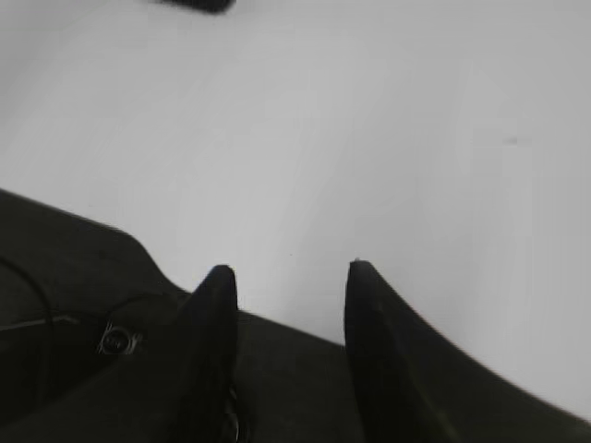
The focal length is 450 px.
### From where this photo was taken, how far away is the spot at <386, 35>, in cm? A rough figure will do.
37 cm

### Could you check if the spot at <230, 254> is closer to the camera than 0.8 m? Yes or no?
yes

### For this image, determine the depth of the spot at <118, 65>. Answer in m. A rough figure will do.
0.37 m

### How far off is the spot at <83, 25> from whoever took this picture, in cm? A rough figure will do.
38 cm

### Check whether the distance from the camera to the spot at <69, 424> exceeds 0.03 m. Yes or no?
yes

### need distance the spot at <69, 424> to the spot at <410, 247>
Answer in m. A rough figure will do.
0.29 m

